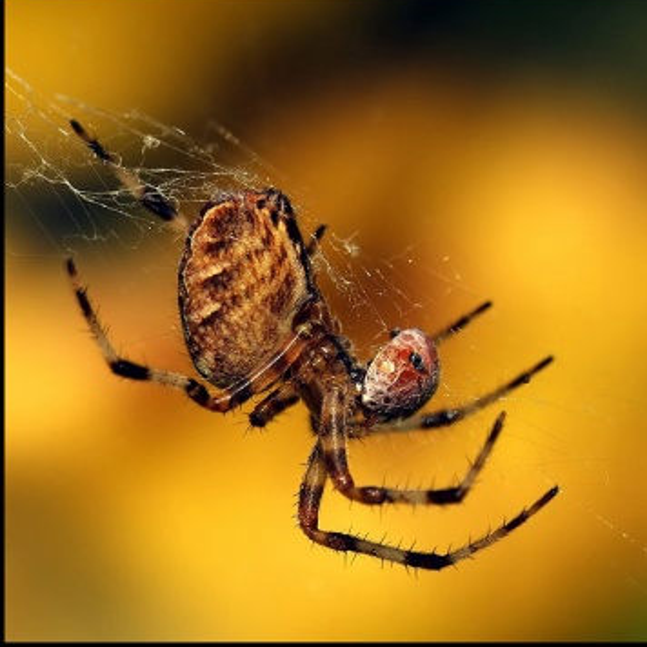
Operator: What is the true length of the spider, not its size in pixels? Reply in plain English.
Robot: The object referred to as the spider is roughly 1.3 inches long.
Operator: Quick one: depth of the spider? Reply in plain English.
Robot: The depth of the spider is 3.5 inches.
